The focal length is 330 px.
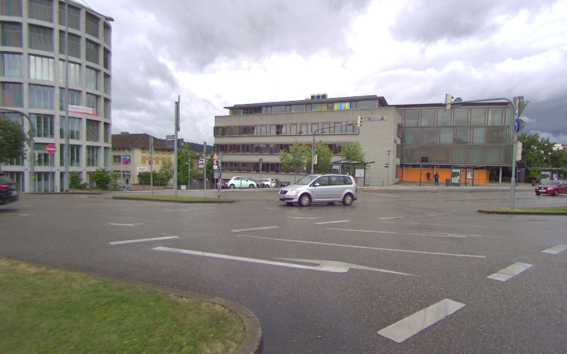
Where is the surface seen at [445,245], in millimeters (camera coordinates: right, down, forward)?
(3555, 1450, 7160)

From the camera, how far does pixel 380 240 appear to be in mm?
7677

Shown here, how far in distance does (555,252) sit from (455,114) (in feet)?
192

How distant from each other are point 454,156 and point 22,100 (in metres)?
66.2

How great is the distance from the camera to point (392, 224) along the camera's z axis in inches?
398

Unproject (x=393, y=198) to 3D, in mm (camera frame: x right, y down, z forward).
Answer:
(7145, 1343, 21284)

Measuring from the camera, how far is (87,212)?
11150 mm

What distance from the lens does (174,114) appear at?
18388 millimetres

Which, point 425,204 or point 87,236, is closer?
point 87,236

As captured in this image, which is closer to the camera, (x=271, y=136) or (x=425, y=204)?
(x=425, y=204)

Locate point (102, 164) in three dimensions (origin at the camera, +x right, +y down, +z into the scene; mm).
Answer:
(-27412, -1872, 49812)

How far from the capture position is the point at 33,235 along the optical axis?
23.7 feet

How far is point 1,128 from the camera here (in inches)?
990

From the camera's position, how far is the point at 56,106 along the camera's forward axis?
43.4 meters

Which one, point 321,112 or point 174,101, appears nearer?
point 174,101

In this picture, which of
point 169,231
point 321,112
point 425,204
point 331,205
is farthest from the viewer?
point 321,112

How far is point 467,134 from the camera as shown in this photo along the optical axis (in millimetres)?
58212

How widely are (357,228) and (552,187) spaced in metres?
33.8

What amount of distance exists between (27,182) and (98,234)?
6.81 metres

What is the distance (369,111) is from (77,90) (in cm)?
4215

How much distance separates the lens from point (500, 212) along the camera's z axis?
551 inches

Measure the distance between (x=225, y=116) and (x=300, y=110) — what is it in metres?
15.4

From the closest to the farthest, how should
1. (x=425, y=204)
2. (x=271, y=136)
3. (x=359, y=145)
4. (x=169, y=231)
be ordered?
(x=169, y=231) < (x=425, y=204) < (x=359, y=145) < (x=271, y=136)
